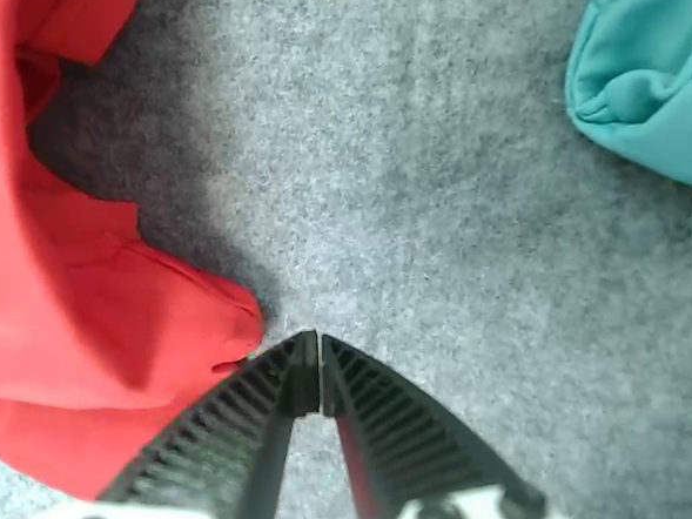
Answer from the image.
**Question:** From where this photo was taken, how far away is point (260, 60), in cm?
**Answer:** 16.7

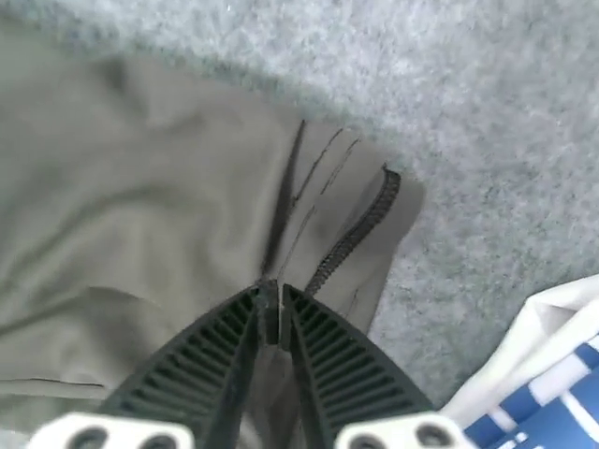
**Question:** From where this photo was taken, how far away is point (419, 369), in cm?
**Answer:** 18.7

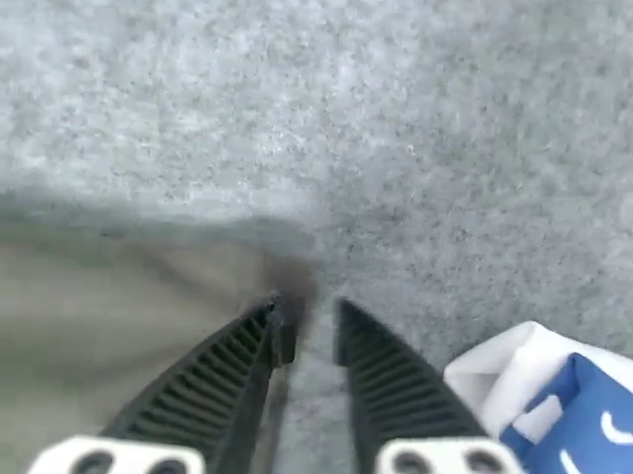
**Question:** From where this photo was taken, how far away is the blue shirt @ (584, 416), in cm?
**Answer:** 10.8

